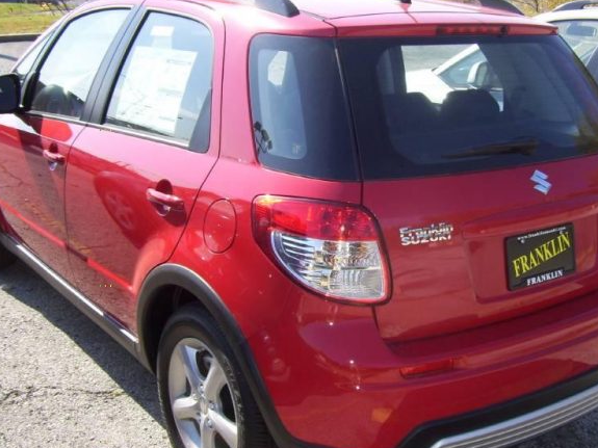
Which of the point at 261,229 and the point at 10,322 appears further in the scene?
the point at 10,322

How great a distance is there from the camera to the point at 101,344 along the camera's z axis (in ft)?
13.6

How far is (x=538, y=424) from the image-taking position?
256cm

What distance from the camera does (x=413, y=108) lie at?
2582 mm

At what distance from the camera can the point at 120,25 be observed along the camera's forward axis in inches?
140

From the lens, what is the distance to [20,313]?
14.8 feet

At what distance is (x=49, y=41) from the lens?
4187 millimetres

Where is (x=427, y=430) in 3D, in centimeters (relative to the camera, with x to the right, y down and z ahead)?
(39, 63, 235)

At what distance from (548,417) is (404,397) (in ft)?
1.96

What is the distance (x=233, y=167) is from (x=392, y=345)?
0.80 meters

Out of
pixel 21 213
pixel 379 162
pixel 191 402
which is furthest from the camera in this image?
pixel 21 213

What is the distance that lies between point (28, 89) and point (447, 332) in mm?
2720

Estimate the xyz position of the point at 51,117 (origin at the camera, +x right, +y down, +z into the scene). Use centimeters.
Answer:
(-122, -52, 385)

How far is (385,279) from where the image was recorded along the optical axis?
234cm

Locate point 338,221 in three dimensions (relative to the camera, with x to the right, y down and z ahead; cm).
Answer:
(12, -1, 233)

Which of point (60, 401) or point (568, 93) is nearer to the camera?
point (568, 93)

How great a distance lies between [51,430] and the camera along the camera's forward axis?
3.35m

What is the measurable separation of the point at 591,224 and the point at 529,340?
53 cm

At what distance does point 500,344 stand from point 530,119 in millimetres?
876

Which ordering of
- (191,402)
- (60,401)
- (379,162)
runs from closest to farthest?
(379,162), (191,402), (60,401)

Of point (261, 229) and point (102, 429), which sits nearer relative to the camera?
point (261, 229)

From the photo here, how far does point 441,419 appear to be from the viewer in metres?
2.37

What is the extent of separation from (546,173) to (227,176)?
1.08 m
